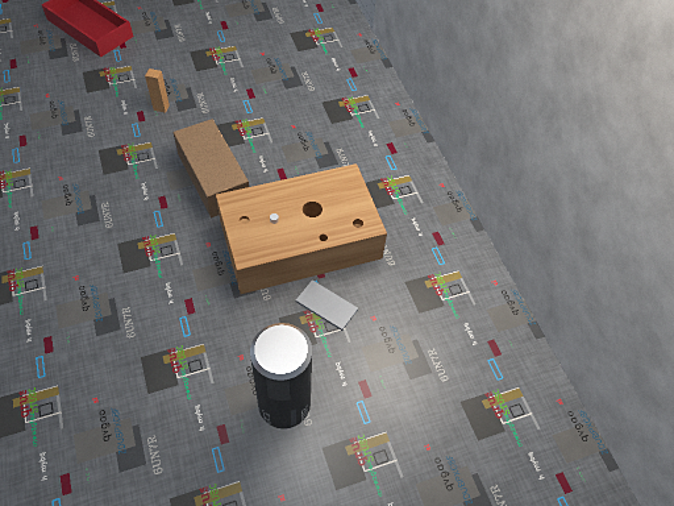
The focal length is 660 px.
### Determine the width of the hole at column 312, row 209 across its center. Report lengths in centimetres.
2.3 centimeters

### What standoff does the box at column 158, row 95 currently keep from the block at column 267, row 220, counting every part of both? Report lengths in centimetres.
19.7 centimeters

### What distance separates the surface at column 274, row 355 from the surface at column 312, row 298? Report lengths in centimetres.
18.4 centimeters

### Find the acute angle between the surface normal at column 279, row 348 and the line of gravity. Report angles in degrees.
0 degrees

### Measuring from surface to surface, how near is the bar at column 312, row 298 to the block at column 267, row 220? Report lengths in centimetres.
0.7 centimeters

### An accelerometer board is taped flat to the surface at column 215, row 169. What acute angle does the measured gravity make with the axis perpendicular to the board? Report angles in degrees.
0 degrees

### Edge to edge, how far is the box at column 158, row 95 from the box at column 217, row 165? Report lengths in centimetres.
7.6 centimeters

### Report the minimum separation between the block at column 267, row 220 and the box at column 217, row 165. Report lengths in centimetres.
0.9 centimeters

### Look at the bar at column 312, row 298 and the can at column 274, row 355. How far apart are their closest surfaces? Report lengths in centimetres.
7.6 centimeters

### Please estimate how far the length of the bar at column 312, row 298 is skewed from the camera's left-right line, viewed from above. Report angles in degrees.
34 degrees

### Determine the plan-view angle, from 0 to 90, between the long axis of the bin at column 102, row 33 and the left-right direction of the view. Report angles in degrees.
40 degrees

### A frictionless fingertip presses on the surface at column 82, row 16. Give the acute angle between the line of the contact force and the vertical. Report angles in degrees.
0 degrees

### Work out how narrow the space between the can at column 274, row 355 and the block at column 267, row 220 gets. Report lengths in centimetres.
11.1 centimeters

